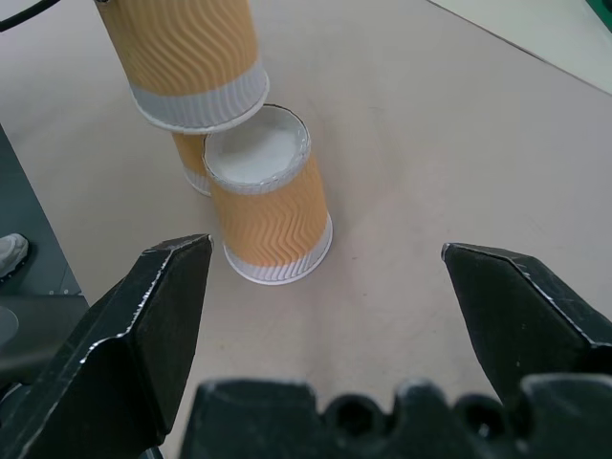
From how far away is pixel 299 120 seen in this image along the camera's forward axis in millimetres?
183

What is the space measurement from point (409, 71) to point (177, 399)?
322 millimetres

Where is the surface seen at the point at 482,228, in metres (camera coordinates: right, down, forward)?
(0.115, 0.001, 0.240)

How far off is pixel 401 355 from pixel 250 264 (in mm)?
98

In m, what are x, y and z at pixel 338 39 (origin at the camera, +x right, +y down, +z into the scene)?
(0.035, -0.175, 0.353)

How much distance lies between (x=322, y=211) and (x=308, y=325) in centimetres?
6.6

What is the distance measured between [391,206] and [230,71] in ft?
0.47

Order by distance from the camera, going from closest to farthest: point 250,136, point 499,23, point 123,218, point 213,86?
point 213,86
point 250,136
point 123,218
point 499,23

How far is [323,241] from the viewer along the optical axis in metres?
0.23

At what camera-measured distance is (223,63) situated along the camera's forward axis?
0.15 m

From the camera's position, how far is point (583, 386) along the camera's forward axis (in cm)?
5.1

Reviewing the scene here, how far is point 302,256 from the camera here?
21.9 centimetres

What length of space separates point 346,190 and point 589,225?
0.504 feet

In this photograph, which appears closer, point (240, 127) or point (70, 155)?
point (240, 127)

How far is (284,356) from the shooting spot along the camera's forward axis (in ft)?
0.68

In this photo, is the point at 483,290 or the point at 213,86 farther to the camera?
the point at 213,86

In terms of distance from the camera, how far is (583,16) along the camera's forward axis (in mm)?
348

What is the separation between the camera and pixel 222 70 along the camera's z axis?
0.15m

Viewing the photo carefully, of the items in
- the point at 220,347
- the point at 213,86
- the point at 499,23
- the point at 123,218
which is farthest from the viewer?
the point at 499,23

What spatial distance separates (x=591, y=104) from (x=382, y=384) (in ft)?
0.88

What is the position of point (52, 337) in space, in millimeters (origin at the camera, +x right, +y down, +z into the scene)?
(-263, 116, 395)

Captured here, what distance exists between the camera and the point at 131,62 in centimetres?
15.0

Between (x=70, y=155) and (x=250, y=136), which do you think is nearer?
(x=250, y=136)
